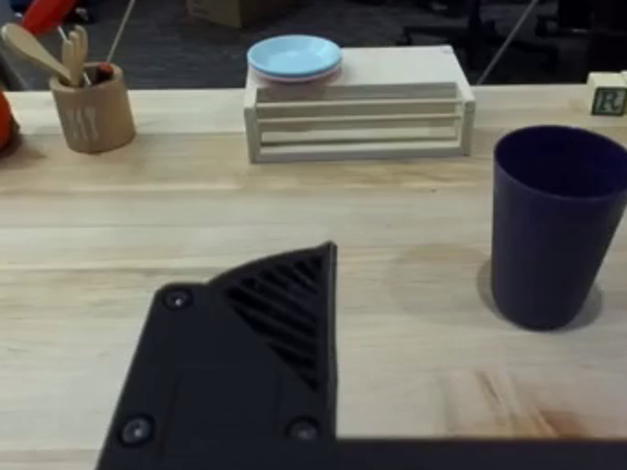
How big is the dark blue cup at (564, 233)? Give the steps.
True span ≈ 11.6 cm
Opposite edges: (561, 326), (568, 126)
Apparent span = sqrt((568 - 561)^2 + (326 - 126)^2) = 200 px
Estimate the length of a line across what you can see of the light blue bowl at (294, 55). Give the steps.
True span ≈ 7.7 cm
Opposite edges: (248, 55), (340, 55)
Apparent span = 340 - 248 = 92 px
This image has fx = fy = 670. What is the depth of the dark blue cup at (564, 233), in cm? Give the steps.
Depth = focal length * true span / apparent span = 670 * 11.6 / 200 = 38.9 cm
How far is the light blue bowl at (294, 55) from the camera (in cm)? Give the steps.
Depth = focal length * true span / apparent span = 670 * 7.7 / 92 = 56.1 cm
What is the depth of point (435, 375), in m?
0.371
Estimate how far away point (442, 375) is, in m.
0.371
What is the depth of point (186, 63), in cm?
289.6
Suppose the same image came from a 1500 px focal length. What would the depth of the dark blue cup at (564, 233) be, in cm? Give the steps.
Depth = focal length * true span / apparent span = 1500 * 11.6 / 200 = 87.0 cm
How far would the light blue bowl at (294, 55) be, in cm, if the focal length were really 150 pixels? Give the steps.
Depth = focal length * true span / apparent span = 150 * 7.7 / 92 = 12.6 cm
